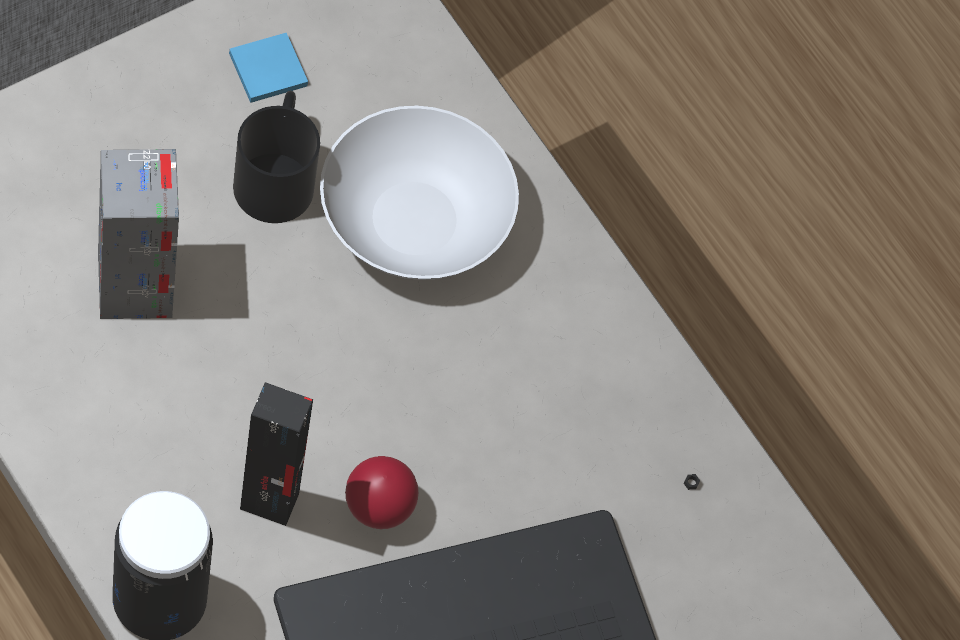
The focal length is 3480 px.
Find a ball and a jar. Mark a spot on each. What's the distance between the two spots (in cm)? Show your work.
Ball: pixel (381, 492), depth: about 313.0 cm
Jar: pixel (162, 566), depth: about 298.0 cm
Offset in the image plane: about 19.2 cm
Depth offset = 313.0 - 298.0 = 15.0 cm
Total distance = sqrt(offset in the image plane^2 + depth offset^2) = sqrt(19.2^2 + 15.0^2) = 24.4 cm
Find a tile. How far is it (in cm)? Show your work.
Position in the image: (268, 67)
Edge pixels: (239, 75), (297, 59)
Apparent size = sqrt((297 - 239)^2 + (75 - 59)^2) = 60 px
Actual size: about 5.9 cm
Distance = focal length * actual size / apparent size = 3480 * 5.9 / 60 = 342.2 cm
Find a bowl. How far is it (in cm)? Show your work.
Position in the image: (419, 192)
Edge pixels: (320, 193), (518, 193)
Apparent size = 518 - 320 = 198 px
Actual size: about 18.8 cm
Distance = focal length * actual size / apparent size = 3480 * 18.8 / 198 = 330.4 cm
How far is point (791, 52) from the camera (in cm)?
441.1
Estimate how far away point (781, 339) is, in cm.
421.4
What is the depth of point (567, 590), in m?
3.162
